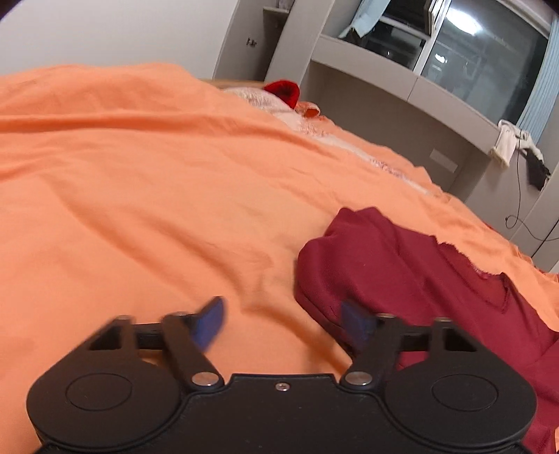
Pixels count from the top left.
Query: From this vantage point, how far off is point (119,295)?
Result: Somewhere near 11.8cm.
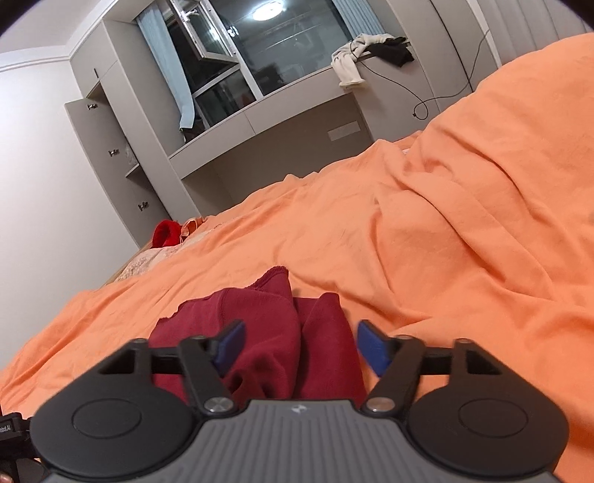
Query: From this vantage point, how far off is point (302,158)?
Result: Somewhere near 211.4cm.
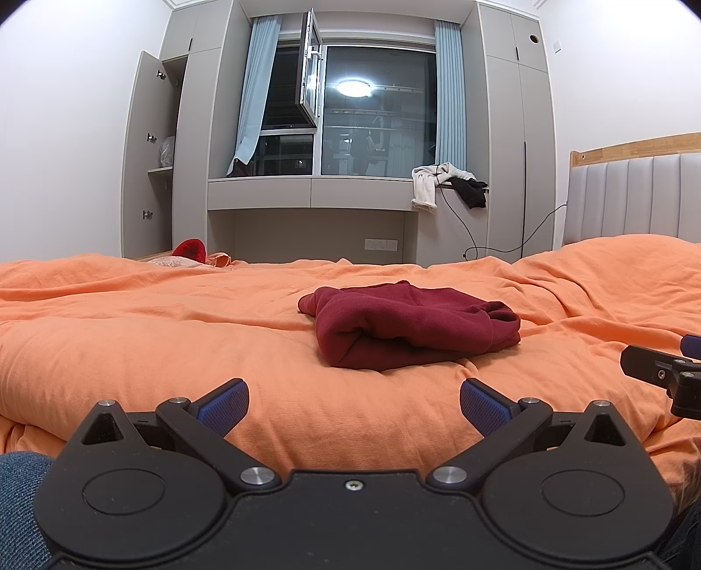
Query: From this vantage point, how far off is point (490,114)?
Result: Somewhere near 177.6cm.
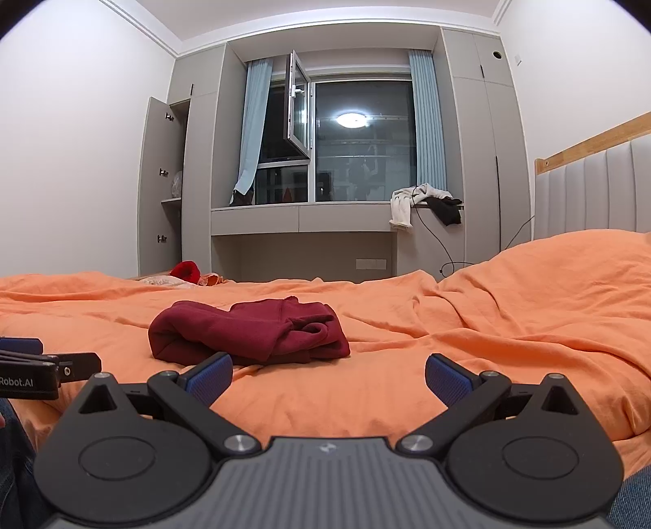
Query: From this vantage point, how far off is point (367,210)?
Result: Somewhere near 192.6cm.
